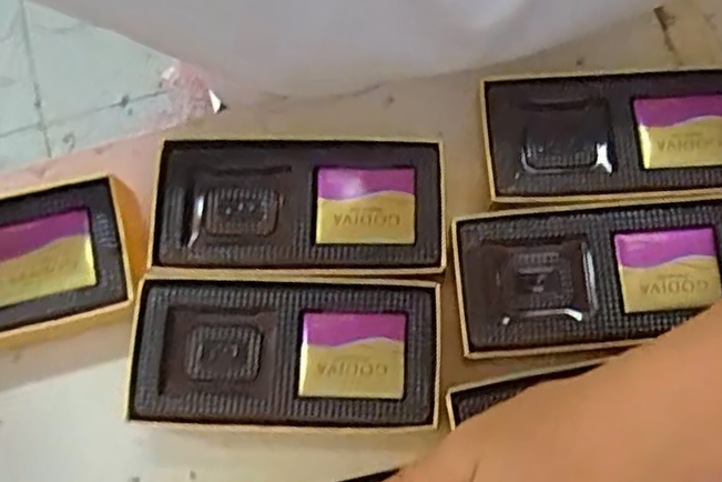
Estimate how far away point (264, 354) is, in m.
0.281
